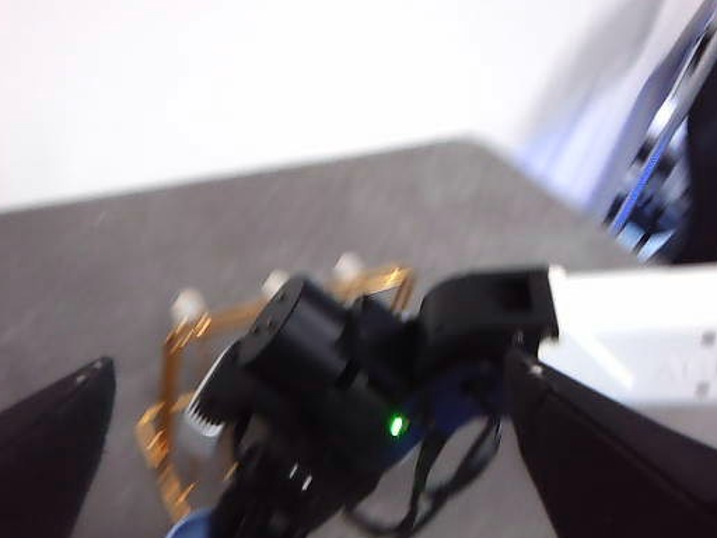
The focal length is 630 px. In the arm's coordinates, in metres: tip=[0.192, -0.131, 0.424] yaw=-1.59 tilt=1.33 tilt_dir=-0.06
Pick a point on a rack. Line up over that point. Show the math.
Rack: at (167, 387)
Going straight down, the gripper lands: below the image
Gap right in the image ≈ -0.070 m
Gap up in the image ≈ 0.266 m
Image right, in the arm's axes = (cos(yaw), sin(yaw)) = (cos(-1.59), sin(-1.59)) = (-0.019, -1.000)
Image up, in the arm's axes = (-sin(yaw), cos(yaw)) = (1.000, -0.019)
Move = gap right × image right + gap up × image up = -0.070 × (-0.019, -1.000) + 0.266 × (1.000, -0.019) = (0.267, 0.065) m
Goal = tip + move = (0.192, -0.131) + (0.267, 0.065) = (0.459, -0.066) m
Length of the move = √(0.267² + 0.065²) = 0.275 m
Lined up already (within 0.02 m)? 0.275 ≥ 0.02, so no
